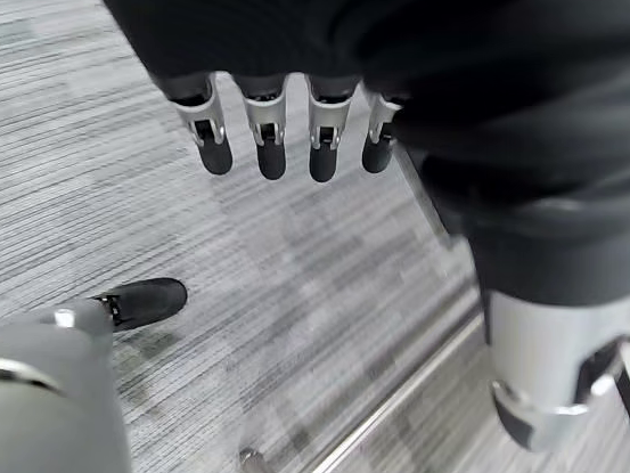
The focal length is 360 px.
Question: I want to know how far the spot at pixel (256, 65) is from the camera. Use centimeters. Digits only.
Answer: 8.5

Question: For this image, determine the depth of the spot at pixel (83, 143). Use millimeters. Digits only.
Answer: 554

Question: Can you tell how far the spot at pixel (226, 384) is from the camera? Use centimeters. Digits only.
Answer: 57.6

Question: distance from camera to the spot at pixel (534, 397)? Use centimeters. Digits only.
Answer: 6.2

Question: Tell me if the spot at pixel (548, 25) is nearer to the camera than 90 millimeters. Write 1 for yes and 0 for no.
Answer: 1

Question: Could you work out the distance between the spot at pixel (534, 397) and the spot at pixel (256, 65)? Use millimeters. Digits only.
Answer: 90

